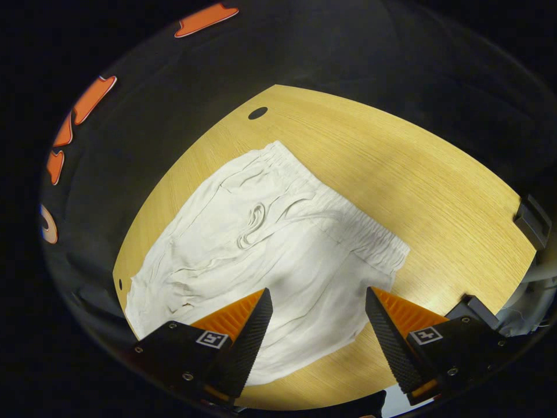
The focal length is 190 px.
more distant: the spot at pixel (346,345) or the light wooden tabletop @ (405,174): The light wooden tabletop @ (405,174).
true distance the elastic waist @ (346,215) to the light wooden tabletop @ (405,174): 107 mm.
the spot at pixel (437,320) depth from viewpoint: 58 mm.
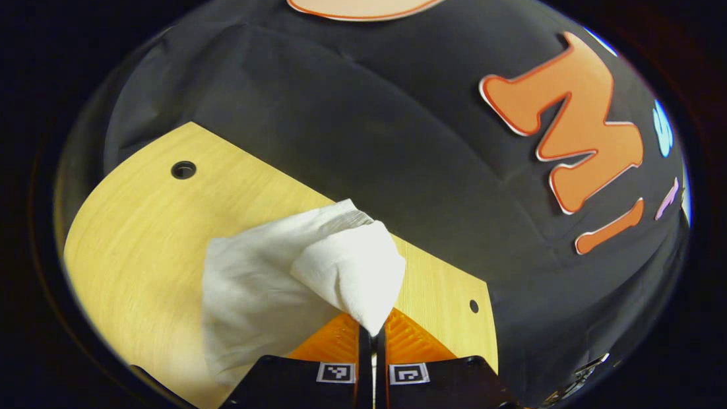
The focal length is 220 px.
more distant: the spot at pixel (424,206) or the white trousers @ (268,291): The spot at pixel (424,206).
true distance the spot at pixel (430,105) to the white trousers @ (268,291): 386 mm.
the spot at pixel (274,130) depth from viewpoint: 385 mm.
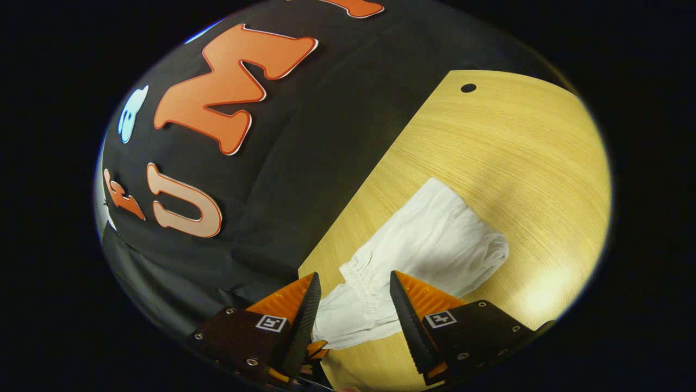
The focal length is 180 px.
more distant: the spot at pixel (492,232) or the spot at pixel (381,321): The spot at pixel (381,321).
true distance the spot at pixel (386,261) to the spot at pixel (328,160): 319 mm.
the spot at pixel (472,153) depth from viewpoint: 277 mm.
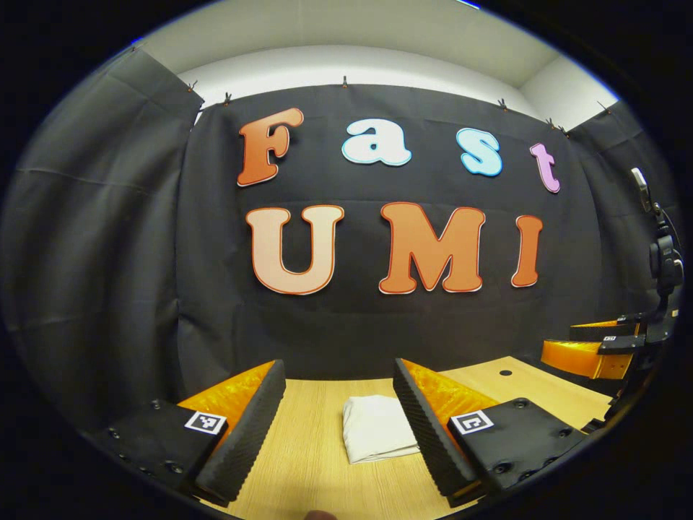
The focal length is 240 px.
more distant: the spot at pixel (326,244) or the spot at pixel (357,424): The spot at pixel (326,244).
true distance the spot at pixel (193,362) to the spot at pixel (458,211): 901 mm.
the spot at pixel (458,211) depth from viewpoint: 534 mm.
